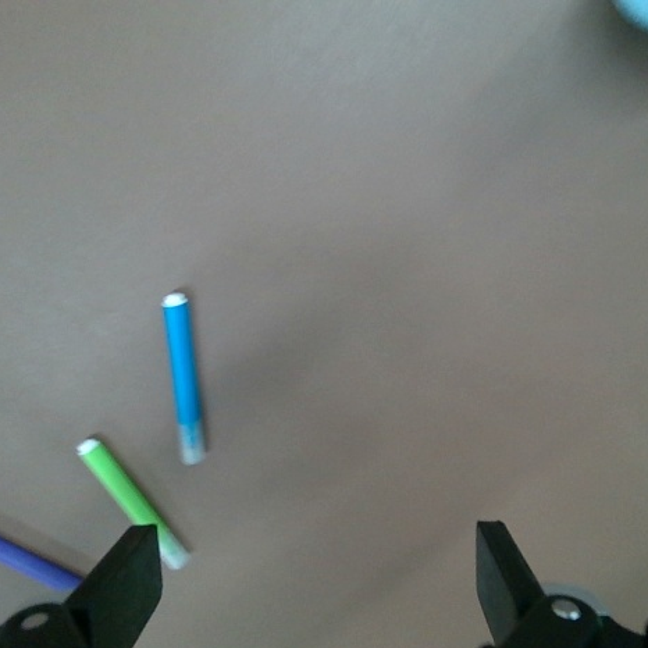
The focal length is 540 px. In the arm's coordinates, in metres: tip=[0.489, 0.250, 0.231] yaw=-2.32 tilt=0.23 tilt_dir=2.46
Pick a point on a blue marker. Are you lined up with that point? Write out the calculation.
Blue marker: at (175, 305)
Where the gripper would land: (329, 307)
Gap right in the picture: about -0.104 m
Gap up in the picture: about 0.008 m
Picture right, in the arm's axes = (cos(yaw), sin(yaw)) = (cos(-2.32), sin(-2.32)) = (-0.681, -0.732)
Picture up, in the arm's axes = (-sin(yaw), cos(yaw)) = (0.732, -0.681)
Move = gap right * picture right + gap up * picture up = -0.104 * (-0.681, -0.732) + 0.008 * (0.732, -0.681) = (0.077, 0.071) m
Goal = tip + move = (0.489, 0.250) + (0.077, 0.071) = (0.566, 0.321) m
Length of the move = sqrt(0.077^2 + 0.071^2) = 0.105 m
Lined up (within 0.02 m)? 0.105 >= 0.02, so no
